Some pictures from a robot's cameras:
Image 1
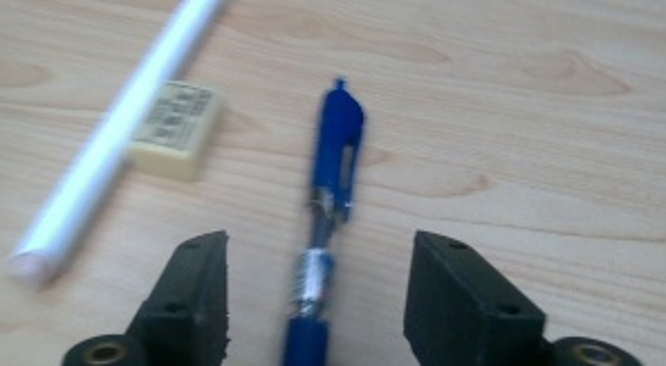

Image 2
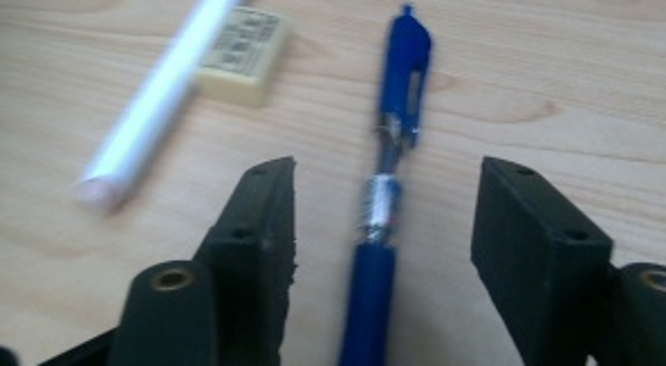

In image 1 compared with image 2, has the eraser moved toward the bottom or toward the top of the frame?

toward the bottom

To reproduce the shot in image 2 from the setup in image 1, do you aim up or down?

down

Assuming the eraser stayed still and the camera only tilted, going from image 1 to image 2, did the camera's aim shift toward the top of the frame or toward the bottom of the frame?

toward the bottom of the frame

